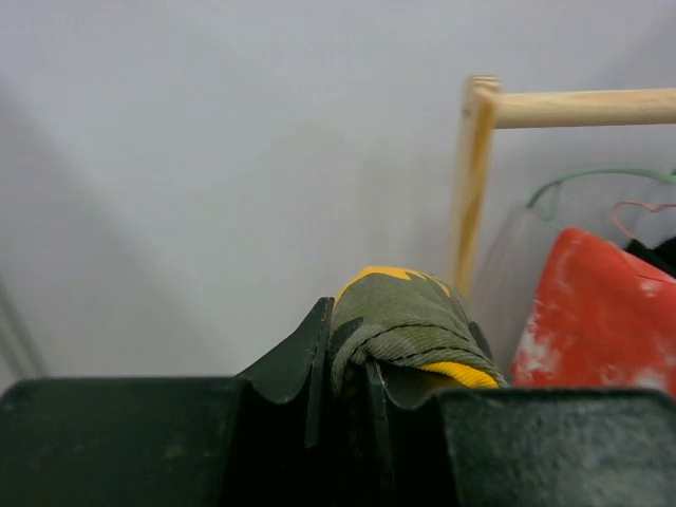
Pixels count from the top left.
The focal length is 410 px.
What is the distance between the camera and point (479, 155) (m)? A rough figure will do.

I'd say 0.35 m.

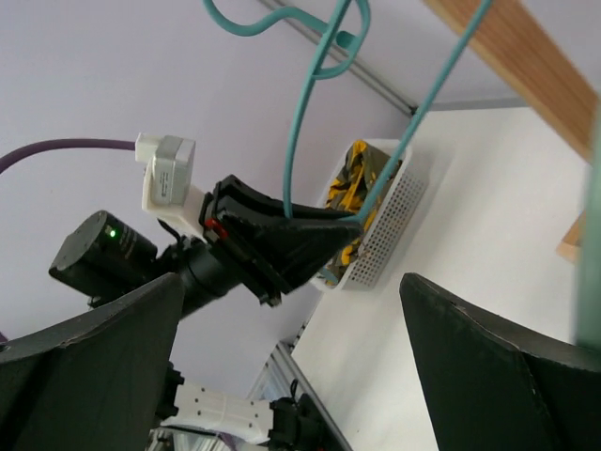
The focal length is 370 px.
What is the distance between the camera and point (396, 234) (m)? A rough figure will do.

I'd say 0.77 m.

